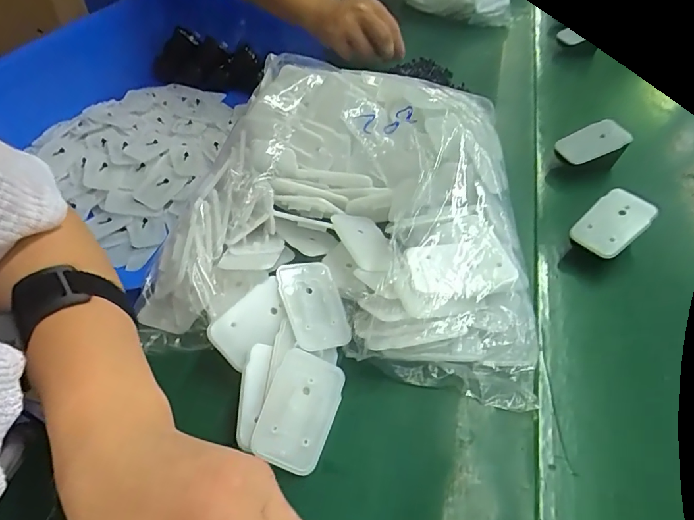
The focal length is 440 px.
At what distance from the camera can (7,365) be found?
0.535ft

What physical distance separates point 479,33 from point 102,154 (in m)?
0.56

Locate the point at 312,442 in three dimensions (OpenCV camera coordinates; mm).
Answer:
(-21, 111, 269)

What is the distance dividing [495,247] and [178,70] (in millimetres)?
735

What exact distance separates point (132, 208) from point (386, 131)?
14.32 inches

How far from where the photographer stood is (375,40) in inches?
21.53

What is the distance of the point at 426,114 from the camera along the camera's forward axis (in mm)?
386

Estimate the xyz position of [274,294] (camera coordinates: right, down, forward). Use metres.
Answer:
(-0.052, 0.025, 0.319)

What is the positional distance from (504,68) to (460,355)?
0.45m

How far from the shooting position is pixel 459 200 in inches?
13.71

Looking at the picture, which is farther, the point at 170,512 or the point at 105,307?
the point at 105,307

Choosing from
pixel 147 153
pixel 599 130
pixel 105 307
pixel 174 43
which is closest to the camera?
pixel 105 307

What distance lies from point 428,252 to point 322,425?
0.14 meters

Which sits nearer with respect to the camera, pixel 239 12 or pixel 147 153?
pixel 147 153

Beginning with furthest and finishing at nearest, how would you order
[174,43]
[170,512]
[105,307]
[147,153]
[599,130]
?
[174,43] → [147,153] → [599,130] → [105,307] → [170,512]

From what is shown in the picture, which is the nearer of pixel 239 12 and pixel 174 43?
pixel 239 12

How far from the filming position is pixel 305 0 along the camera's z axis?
1.834 feet

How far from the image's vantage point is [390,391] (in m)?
0.29

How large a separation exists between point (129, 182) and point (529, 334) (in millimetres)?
524

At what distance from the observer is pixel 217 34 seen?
743mm

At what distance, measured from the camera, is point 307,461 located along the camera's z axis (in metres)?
0.26

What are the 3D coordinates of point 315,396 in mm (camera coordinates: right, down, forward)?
(-20, 87, 283)

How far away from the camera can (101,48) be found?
90.7cm
